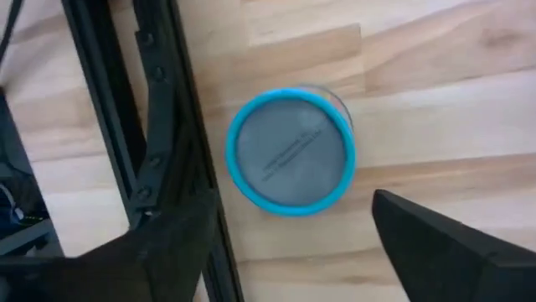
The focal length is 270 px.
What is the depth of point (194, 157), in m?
0.18
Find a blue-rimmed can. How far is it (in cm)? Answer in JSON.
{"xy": [291, 155], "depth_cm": 13.4}
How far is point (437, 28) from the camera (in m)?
0.15
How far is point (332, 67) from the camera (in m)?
0.17
